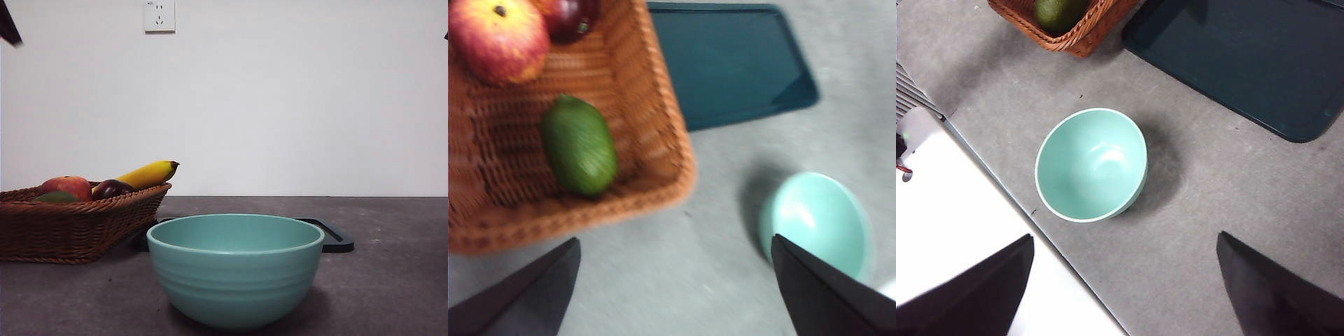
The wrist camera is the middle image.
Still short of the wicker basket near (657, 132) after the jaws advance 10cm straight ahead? Yes.
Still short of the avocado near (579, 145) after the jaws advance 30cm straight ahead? No.
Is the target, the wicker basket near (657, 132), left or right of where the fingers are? Left.
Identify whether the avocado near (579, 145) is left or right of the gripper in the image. Left.
